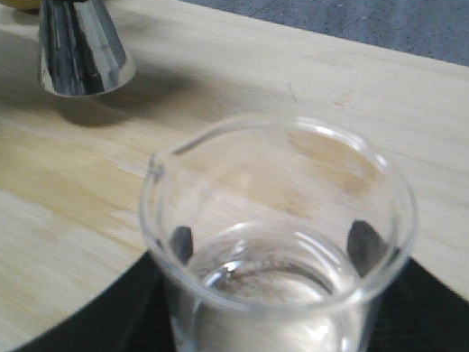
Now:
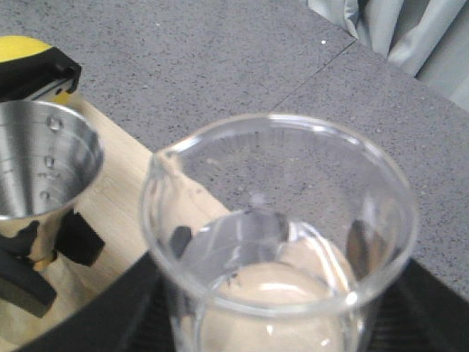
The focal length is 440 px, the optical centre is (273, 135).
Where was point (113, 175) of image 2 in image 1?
[152, 16]
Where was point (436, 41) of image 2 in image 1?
out of view
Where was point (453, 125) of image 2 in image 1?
out of view
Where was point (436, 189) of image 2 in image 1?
out of view
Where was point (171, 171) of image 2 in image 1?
moved
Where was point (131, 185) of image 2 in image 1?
[172, 19]
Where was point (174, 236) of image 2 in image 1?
on the gripper
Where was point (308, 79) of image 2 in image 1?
out of view
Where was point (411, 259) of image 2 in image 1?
on the gripper
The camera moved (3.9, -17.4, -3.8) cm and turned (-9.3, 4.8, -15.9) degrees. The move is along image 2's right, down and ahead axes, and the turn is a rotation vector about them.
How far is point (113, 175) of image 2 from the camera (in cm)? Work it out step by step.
Match in image 1: (152, 16)
Lens distortion: small
Without the rotation = (152, 16) rotated by (9.3, -4.8, 15.9) degrees = (154, -106)
Parallax in y = -106 − 175 = -281 px
Pixels from centre = -106 − 135 = -241 px
Depth = (focal length × move down − pixels from centre × move ahead) ÷ parallax = (440 × (-17.4) − (-241) × (-3.8)) ÷ (-281) = (-7656 − 915.8) ÷ (-281) = -8571.8 ÷ (-281) = 30.5 cm
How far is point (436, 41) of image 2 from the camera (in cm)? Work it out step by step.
Match in image 1: out of view, so can't triangulate
Estimated depth ≈ 50.1 cm
